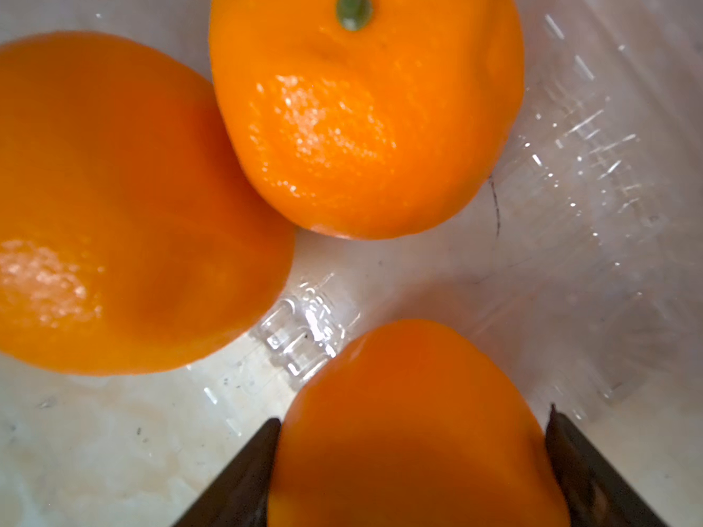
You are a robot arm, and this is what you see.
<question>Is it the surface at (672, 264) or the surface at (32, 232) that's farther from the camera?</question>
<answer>Probably the surface at (672, 264).</answer>
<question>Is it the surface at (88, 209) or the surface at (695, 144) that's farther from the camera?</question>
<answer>Probably the surface at (695, 144).</answer>
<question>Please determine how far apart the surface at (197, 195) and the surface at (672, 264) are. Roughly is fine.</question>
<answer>Looks like 6 in.</answer>
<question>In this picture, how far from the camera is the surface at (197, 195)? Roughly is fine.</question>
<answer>It's about 3 in away.</answer>
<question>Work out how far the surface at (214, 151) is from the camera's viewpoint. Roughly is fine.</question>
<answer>The depth is 3 in.</answer>
